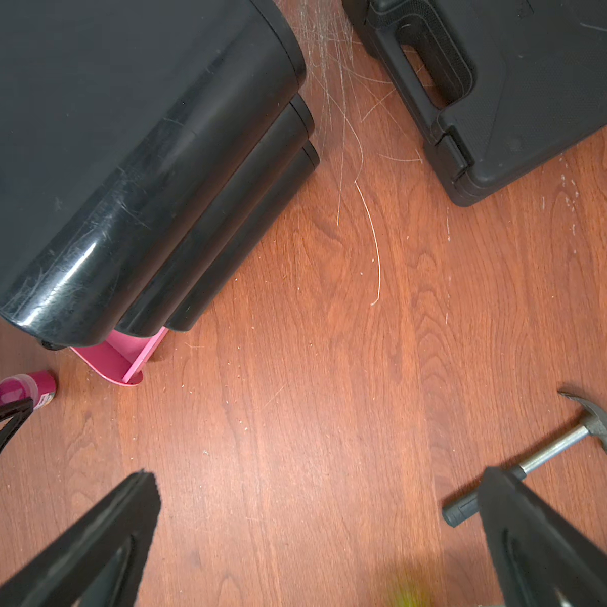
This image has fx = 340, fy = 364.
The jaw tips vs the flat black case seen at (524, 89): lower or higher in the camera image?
lower
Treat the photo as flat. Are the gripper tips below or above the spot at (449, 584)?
above
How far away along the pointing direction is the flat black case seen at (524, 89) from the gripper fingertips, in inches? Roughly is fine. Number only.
9
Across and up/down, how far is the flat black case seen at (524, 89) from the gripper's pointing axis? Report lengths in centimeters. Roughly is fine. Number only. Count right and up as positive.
(+15, +11)
